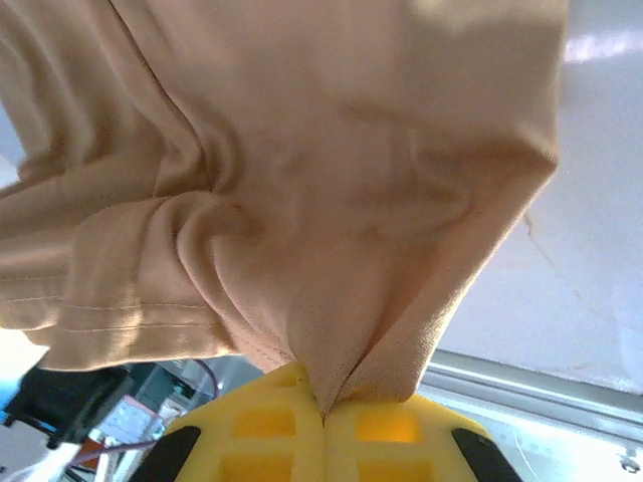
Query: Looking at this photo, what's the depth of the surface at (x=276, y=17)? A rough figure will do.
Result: 4 inches
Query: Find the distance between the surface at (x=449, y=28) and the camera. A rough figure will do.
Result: 3 inches
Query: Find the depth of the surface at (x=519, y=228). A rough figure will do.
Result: 5 inches
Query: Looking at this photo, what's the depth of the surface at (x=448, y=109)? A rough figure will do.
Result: 4 inches
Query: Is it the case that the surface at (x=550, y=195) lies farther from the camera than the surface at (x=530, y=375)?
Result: No
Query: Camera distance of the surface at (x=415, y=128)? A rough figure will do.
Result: 4 inches
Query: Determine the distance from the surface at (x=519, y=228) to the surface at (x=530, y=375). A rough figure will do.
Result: 5 inches
